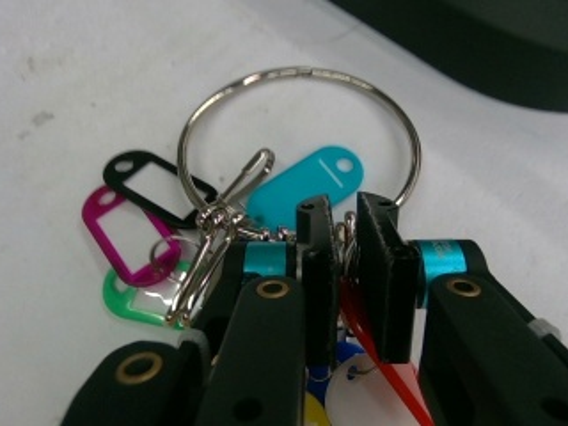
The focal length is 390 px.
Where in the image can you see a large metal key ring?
(300, 73)

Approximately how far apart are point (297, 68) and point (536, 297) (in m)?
0.128

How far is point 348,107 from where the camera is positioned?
160 millimetres

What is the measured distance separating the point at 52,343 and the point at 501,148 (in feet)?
0.575

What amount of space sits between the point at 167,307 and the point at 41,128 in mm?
97

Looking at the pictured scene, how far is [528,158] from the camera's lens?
0.145 meters

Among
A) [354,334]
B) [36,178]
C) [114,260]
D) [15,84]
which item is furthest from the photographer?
[15,84]

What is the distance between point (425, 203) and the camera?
0.140 m

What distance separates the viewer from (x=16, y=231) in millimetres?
145

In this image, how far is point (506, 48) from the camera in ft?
0.455

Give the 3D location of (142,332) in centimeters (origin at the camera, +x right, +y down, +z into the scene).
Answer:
(-4.6, 3.9, 12.7)

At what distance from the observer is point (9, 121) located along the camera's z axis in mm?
166

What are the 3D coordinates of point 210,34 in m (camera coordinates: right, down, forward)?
(-0.034, -0.083, 0.181)

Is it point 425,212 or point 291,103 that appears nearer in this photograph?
point 425,212

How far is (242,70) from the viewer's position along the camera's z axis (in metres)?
0.171

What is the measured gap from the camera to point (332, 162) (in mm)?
139

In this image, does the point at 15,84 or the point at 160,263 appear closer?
the point at 160,263

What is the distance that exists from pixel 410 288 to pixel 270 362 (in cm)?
3.6
